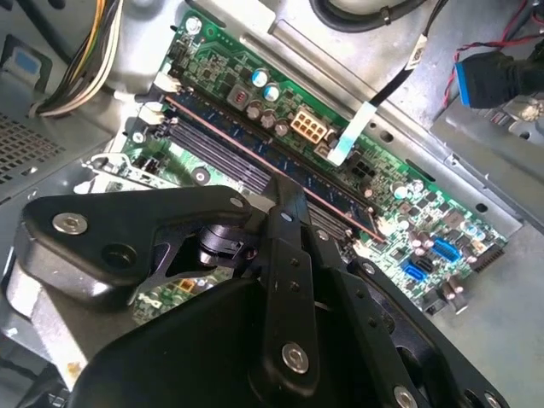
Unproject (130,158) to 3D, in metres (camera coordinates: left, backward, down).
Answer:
(0.085, -0.201, -0.027)

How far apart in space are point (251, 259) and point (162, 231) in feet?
0.11

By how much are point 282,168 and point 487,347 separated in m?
0.17

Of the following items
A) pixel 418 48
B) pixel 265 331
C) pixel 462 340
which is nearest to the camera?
pixel 265 331

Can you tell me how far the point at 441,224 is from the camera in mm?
220

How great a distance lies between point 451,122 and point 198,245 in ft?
0.51

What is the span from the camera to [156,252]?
0.09 m

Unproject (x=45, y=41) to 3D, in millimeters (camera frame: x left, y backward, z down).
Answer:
(129, -190, -93)

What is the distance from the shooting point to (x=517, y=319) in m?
0.20

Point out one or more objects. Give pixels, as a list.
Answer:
- ram (231,144)

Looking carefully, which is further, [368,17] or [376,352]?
[368,17]

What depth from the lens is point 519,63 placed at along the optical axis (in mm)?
134

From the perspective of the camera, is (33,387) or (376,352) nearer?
(376,352)

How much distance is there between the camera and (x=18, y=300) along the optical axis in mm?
69

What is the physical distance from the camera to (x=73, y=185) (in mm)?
189

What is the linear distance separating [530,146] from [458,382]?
9.9 cm

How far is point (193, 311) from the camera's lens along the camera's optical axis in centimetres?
7.1

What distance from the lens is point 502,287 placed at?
214mm
